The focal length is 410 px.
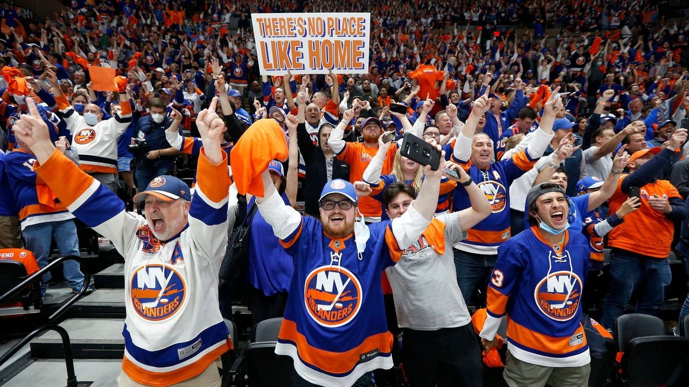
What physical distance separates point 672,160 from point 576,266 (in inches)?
177

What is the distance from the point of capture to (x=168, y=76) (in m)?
11.0

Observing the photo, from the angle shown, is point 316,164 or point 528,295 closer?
point 528,295

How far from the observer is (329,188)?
234 centimetres

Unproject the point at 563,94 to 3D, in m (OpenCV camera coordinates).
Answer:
(2.41, -1.09, 4.54)

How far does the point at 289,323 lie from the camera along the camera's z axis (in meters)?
2.40

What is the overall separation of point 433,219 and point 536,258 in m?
0.68

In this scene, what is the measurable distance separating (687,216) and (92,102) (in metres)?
9.28

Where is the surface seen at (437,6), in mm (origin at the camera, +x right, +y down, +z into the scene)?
(4558, -9155, 20203)

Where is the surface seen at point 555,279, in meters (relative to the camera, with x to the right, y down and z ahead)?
(1.33, 0.54, 2.59)

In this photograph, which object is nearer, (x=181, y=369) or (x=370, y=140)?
(x=181, y=369)

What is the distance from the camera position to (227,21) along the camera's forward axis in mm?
16578

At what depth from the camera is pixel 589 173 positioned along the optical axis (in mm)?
5395

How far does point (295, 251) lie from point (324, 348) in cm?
55

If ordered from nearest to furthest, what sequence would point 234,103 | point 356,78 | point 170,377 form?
point 170,377, point 234,103, point 356,78

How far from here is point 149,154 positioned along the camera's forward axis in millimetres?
5844

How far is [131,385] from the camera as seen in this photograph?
2.34 metres

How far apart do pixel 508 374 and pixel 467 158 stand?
168 cm

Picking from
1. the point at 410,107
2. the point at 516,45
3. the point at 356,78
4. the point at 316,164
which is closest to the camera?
the point at 316,164

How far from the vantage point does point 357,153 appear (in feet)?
15.9

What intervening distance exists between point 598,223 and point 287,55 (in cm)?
468

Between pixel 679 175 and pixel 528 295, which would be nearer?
pixel 528 295

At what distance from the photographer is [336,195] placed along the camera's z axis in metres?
2.31
